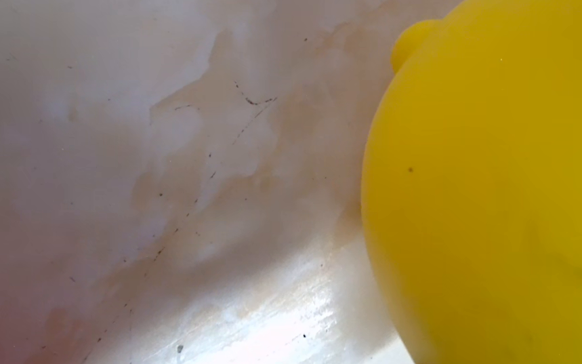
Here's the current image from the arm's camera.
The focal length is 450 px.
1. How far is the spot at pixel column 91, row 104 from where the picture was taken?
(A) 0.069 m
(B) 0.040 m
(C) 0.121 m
C
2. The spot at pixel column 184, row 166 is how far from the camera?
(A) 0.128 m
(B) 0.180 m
A
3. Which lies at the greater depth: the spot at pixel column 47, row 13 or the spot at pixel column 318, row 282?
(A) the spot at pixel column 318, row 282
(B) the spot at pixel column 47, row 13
A
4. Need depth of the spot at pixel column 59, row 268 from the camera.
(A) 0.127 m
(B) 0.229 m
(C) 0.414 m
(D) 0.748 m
A
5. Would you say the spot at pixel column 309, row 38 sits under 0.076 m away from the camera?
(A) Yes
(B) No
B
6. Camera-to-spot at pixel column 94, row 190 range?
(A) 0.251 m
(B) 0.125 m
B
